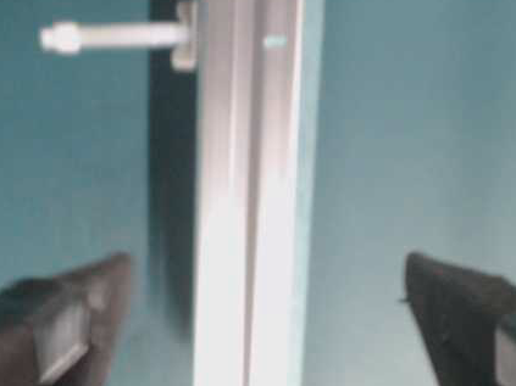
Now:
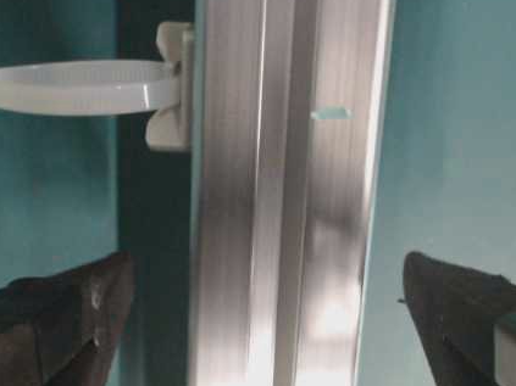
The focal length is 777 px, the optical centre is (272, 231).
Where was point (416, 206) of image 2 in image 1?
[335, 124]
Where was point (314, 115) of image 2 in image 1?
[265, 42]
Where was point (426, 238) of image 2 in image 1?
[342, 145]
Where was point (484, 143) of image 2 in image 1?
[375, 83]
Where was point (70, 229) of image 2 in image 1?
[119, 141]
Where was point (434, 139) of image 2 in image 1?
[344, 81]
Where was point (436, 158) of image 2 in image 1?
[346, 93]
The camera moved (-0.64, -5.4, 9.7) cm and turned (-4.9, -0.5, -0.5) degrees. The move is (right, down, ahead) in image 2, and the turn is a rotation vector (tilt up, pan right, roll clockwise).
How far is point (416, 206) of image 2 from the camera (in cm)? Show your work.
Same point in image 1: (335, 124)
Lens distortion: small
Corrected for the turn = (335, 124) rotated by (4.9, 0.5, 0.5) degrees = (344, 56)
Shift in y = 56 - 206 = -150 px
Pixels from centre = 56 - 231 = -175 px
Depth = (focal length * move down - pixels from centre * move ahead) / shift = (777 * (-5.4) - (-175) * 9.7) / (-150) = (-4195.8 - (-1697.5)) / (-150) = -2498.3 / (-150) = 16.7 cm
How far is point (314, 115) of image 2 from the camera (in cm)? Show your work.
Same point in image 1: (265, 42)
Lens distortion: small
Corrected for the turn = (265, 42) rotated by (4.9, 0.5, 0.5) degrees = (274, -30)
Shift in y = -30 - 115 = -145 px
Pixels from centre = -30 - 231 = -261 px
Depth = (focal length * move down - pixels from centre * move ahead) / shift = (777 * (-5.4) - (-261) * 9.7) / (-145) = (-4195.8 - (-2531.7)) / (-145) = -1664.1 / (-145) = 11.5 cm
